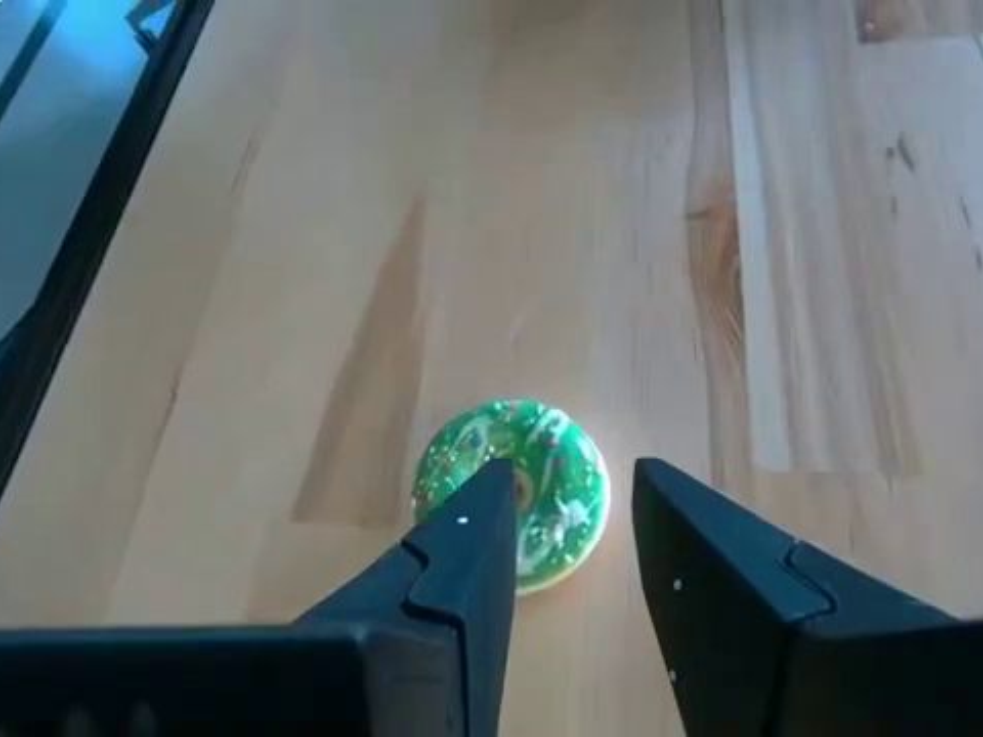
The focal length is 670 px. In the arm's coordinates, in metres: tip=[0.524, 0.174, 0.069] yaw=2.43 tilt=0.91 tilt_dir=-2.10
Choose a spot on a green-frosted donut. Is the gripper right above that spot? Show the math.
Green-frosted donut: at (562, 484)
Where the gripper would land: (624, 574)
Offset right in the image ≈ -0.012 m
Offset up in the image ≈ 0.016 m
Image right, in the arm's axes = (cos(yaw), sin(yaw)) = (cos(2.43), sin(2.43)) = (-0.757, 0.653)
Image up, in the arm's axes = (-sin(yaw), cos(yaw)) = (-0.653, -0.757)
Move = offset right × image right + offset up × image up = -0.012 × (-0.757, 0.653) + 0.016 × (-0.653, -0.757) = (-0.001, -0.020) m
Goal = tip + move = (0.524, 0.174) + (-0.001, -0.020) = (0.523, 0.154) m
Distance to move = √((-0.001)² + (-0.020)²) = 0.02002 m
Lined up (within 0.02 m)? 0.02002 ≥ 0.02, so no
